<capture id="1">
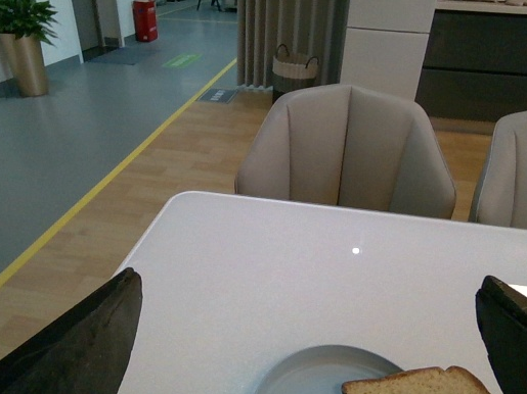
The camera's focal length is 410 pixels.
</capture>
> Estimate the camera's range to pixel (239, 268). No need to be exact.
65 cm
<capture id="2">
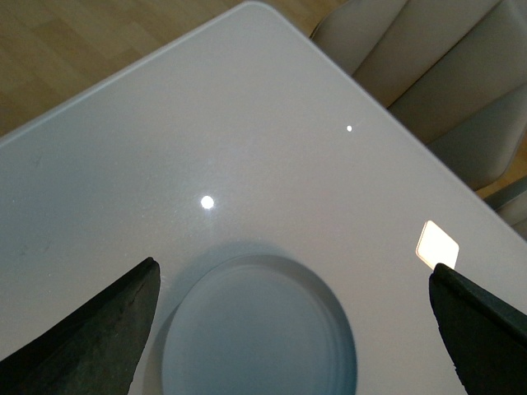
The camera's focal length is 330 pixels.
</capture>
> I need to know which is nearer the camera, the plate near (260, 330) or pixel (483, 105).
the plate near (260, 330)
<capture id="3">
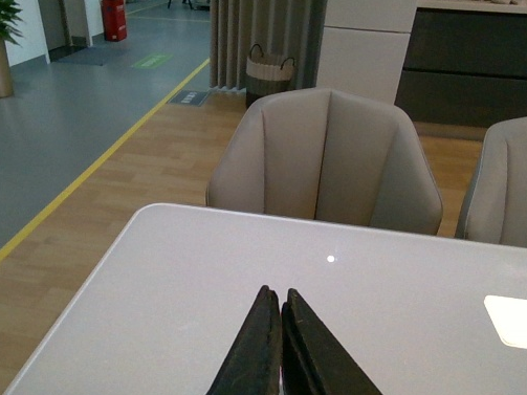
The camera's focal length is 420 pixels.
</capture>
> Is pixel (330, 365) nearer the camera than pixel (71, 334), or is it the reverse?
pixel (330, 365)
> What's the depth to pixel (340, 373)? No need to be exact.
7 cm
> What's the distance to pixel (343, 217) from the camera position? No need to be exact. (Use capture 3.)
92 cm
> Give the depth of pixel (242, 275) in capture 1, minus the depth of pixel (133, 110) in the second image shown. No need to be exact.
24 cm
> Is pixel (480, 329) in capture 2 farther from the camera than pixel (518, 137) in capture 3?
nope
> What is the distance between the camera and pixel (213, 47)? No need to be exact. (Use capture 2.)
49 cm
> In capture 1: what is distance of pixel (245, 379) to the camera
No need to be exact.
47 cm
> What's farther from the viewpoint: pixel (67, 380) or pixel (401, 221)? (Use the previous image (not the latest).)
pixel (401, 221)
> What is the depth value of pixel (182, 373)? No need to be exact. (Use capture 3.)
48 cm
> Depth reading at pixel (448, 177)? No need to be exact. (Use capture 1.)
83 cm
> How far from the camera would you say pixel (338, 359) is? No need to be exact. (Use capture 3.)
7 cm
